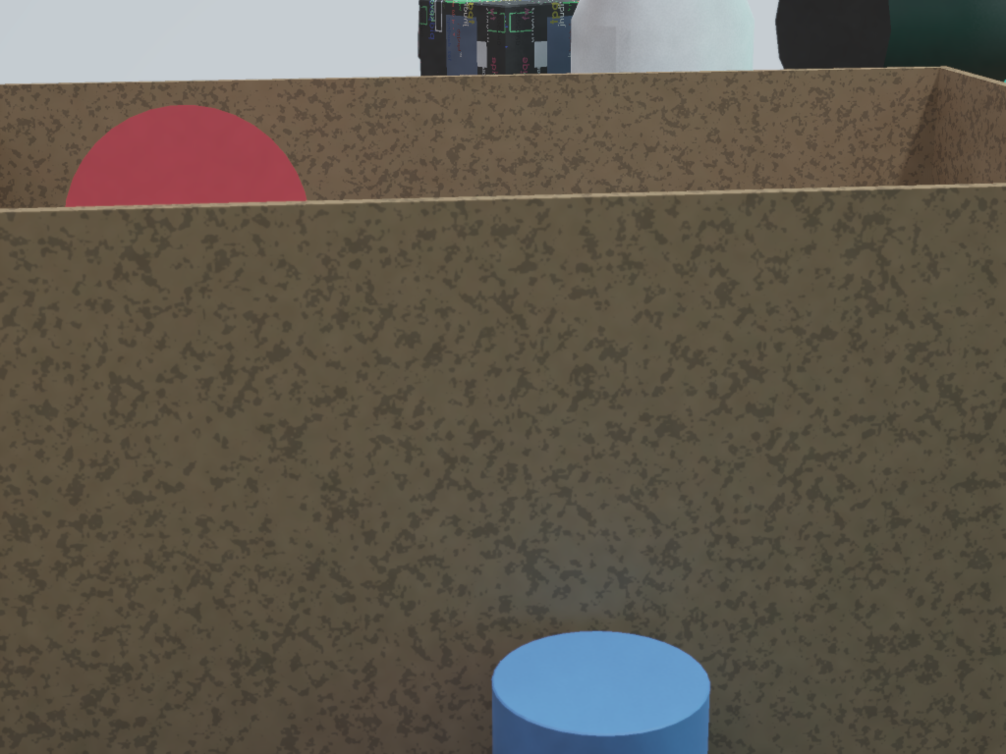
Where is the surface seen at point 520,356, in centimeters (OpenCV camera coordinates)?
(0.4, -0.5, 36.9)

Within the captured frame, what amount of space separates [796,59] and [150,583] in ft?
1.946

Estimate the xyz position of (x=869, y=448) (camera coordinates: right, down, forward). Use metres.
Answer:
(0.090, 0.017, 0.385)

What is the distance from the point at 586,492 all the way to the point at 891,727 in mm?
106

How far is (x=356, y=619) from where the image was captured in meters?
0.385

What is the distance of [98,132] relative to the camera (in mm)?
595

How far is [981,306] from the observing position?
0.377 meters

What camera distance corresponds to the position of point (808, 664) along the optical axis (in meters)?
0.401

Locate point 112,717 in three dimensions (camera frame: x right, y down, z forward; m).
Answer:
(-0.095, 0.083, 0.386)

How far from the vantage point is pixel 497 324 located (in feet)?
1.203

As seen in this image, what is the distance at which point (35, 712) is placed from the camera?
1.257ft

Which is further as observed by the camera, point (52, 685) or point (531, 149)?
point (531, 149)

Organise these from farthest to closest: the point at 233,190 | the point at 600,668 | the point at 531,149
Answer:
the point at 531,149, the point at 233,190, the point at 600,668

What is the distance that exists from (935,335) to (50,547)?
0.216 meters

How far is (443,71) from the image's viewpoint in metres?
0.715

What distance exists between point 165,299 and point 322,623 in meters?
0.088

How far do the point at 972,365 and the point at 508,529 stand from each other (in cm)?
11.9

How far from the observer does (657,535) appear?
386 mm

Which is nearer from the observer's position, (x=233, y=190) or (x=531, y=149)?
(x=233, y=190)

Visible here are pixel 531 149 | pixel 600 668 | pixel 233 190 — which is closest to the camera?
pixel 600 668

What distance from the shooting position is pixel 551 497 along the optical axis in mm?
380

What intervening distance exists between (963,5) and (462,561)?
0.562 m

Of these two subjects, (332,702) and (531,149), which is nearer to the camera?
(332,702)
